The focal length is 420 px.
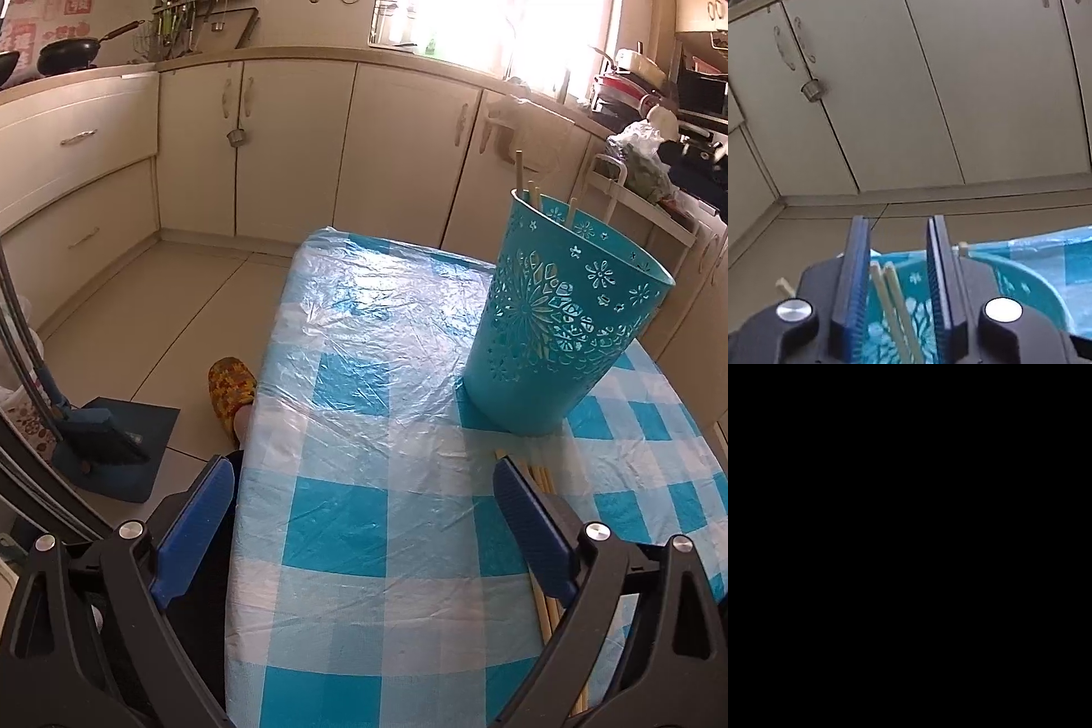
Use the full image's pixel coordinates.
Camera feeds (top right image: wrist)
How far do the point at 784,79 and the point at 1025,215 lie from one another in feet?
2.679

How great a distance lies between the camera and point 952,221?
48.05 inches

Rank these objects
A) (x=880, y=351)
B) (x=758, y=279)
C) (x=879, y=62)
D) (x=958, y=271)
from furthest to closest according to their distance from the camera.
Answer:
1. (x=758, y=279)
2. (x=879, y=62)
3. (x=880, y=351)
4. (x=958, y=271)

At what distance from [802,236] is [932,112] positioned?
63.0 centimetres

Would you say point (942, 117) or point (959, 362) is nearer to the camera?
point (959, 362)

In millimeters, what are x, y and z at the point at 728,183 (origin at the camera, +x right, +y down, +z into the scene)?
(-614, 16, 1348)

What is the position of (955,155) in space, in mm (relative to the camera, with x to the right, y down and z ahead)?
(127, -74, 1182)

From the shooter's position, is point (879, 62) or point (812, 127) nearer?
point (879, 62)

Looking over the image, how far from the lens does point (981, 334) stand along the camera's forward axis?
3.12 inches

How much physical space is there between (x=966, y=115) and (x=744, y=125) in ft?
2.602

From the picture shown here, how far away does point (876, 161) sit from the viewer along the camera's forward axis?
1.295 m

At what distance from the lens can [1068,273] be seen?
1.235 feet

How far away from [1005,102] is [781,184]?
2.928 ft

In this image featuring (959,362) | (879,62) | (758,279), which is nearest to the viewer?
(959,362)

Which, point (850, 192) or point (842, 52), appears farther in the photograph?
point (850, 192)

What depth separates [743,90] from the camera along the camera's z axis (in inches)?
51.83

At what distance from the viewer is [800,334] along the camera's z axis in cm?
7.8

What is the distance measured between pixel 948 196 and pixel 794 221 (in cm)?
58.0

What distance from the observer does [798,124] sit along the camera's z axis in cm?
131.2

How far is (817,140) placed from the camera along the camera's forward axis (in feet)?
4.345

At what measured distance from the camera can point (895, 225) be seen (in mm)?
1295

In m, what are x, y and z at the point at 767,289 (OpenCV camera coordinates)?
(-0.426, 0.336, 1.207)

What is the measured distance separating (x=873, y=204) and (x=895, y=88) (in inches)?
17.56
